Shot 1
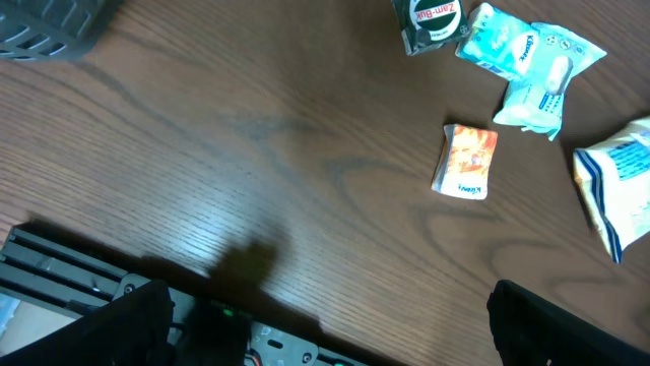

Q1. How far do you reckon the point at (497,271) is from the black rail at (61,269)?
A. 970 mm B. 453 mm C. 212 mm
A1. B.

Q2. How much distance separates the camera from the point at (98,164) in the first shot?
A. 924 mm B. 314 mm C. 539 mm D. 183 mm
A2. B.

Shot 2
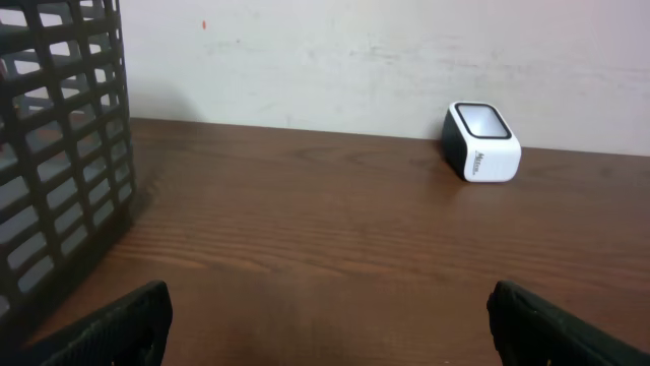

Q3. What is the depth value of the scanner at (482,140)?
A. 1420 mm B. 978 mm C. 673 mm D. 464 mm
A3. D.

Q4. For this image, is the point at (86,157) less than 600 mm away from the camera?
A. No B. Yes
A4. B.

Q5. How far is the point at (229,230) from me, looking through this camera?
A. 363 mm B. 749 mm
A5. A.

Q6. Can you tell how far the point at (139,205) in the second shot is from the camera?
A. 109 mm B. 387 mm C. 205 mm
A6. B.

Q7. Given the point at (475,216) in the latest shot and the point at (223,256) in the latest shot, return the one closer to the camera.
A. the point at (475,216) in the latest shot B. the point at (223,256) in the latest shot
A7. B.

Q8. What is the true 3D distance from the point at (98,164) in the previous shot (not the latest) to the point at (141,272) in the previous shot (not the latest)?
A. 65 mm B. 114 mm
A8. B.

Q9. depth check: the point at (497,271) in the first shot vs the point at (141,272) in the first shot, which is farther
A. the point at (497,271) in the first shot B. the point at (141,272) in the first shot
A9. A.

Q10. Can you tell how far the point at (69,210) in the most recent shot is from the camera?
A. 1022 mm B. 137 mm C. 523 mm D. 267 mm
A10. D.

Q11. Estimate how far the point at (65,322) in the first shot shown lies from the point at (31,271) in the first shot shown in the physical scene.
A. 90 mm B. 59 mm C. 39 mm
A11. B.

